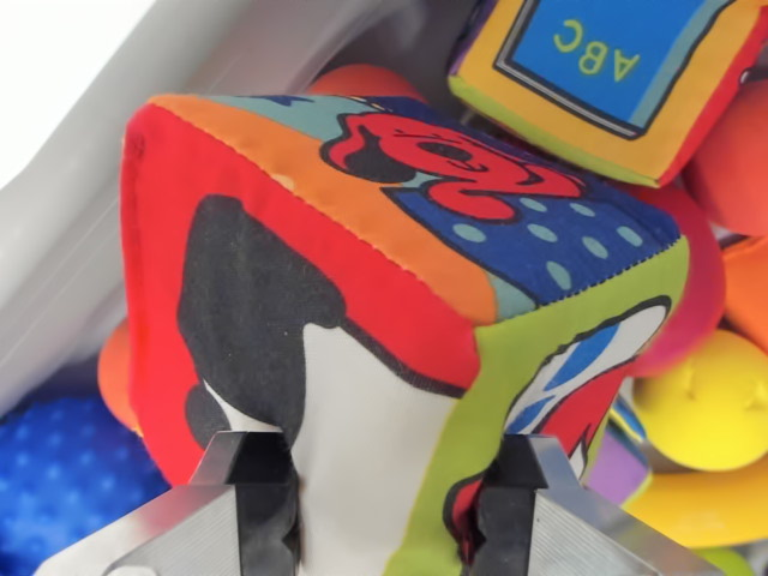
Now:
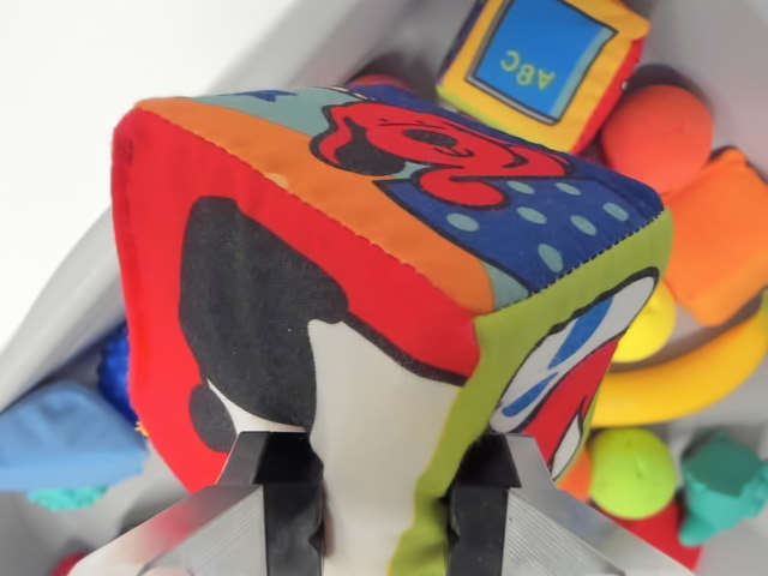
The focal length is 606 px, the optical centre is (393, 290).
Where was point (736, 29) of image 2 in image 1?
out of view
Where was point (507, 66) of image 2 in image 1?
[562, 45]
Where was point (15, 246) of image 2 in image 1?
out of view
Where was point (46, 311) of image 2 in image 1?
out of view
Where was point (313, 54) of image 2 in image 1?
[242, 18]
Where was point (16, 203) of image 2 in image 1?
out of view
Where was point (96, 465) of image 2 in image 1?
out of view
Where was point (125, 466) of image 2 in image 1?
out of view
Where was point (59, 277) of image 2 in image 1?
out of view
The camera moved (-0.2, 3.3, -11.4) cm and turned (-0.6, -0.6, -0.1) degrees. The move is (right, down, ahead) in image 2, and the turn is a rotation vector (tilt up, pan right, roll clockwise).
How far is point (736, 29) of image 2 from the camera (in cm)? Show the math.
Same point in image 1: out of view, so can't triangulate
Depth by eye ≈ 29.8 cm
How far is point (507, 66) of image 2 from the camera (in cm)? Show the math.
Same point in image 1: (562, 45)
Lens distortion: small
With the camera's turn undone = (562, 45) rotated by (0.6, 0.6, 0.1) degrees = (570, 37)
Shift in x = 570 - 507 = 63 px
Pixels from centre = 570 - 393 = 177 px
Depth = (focal length × move right - pixels from centre × move ahead) / shift = (606 × (-0.2) - 177 × (-11.4)) / 63 = (-121.2 - (-2017.8)) / 63 = 1896.6 / 63 = 30.1 cm
